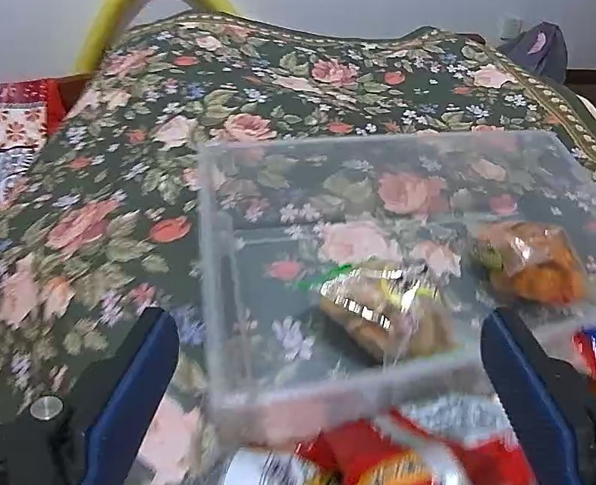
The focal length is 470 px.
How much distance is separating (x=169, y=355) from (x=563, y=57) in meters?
1.694

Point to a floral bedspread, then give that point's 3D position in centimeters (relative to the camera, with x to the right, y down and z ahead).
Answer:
[255, 125], at (-3.9, -10.7, 41.9)

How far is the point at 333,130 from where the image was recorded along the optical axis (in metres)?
0.433

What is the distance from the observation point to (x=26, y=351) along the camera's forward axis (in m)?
0.280

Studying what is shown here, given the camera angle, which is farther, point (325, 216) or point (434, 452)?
point (325, 216)

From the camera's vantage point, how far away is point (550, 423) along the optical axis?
0.071 metres

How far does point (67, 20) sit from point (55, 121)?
681 millimetres

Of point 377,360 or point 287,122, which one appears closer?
point 377,360

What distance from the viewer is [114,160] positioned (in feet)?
1.338

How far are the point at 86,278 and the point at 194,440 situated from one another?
13.2 centimetres

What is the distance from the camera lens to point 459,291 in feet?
0.965

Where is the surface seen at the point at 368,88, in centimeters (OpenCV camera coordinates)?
(8.5, -18.8, 54.5)

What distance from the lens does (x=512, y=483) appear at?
13.1 cm

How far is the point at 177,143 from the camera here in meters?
0.394

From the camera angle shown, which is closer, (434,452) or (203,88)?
(434,452)

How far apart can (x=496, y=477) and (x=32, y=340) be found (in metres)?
0.287

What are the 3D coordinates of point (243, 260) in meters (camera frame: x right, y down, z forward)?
(-0.036, 0.012, 0.308)

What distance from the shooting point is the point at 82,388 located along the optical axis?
0.081 meters
